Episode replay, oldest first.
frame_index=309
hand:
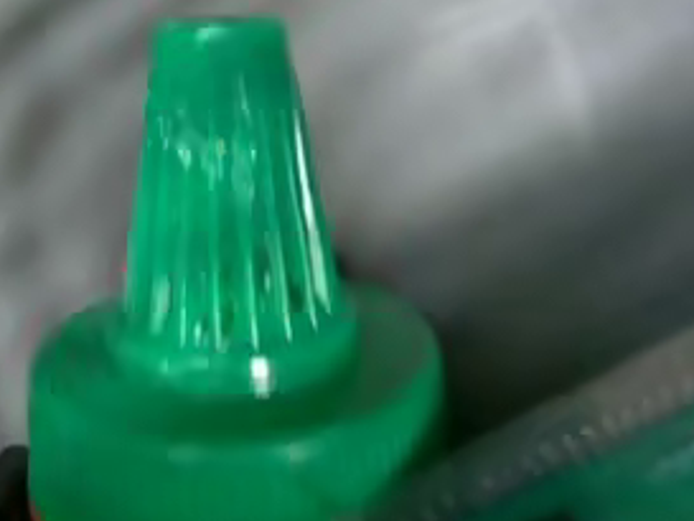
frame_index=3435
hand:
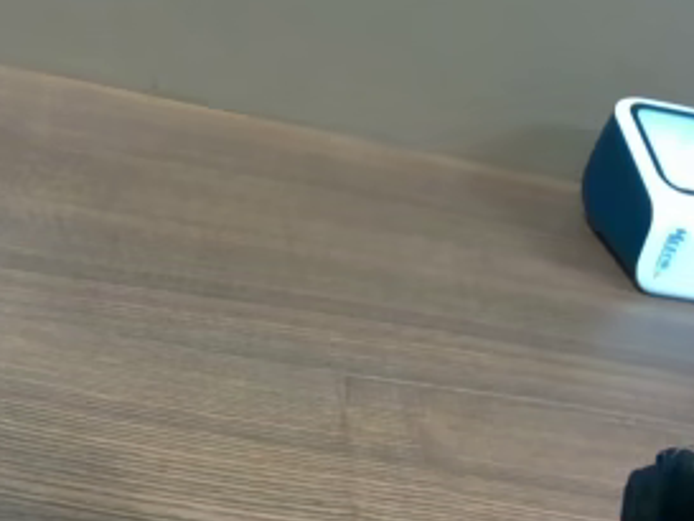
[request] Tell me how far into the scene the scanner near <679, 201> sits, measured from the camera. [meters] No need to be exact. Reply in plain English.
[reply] The camera is 0.52 meters from the scanner near <679, 201>.
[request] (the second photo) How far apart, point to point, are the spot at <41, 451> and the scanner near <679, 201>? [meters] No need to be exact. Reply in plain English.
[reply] Looks like 0.40 meters.
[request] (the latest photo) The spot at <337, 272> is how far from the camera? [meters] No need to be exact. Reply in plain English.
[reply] Maybe 0.47 meters.
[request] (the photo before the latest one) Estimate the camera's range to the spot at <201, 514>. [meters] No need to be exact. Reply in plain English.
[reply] Its depth is about 0.07 meters.
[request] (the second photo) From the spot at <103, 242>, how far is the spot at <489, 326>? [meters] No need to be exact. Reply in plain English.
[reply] Just about 0.21 meters.
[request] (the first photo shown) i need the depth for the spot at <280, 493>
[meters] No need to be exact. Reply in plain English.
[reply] 0.07 meters or so.
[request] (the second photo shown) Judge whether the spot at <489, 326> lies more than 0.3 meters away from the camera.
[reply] Yes.
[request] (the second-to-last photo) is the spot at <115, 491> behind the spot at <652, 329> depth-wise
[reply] No.
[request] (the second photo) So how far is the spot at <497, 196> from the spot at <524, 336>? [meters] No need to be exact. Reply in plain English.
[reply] roughly 0.17 meters
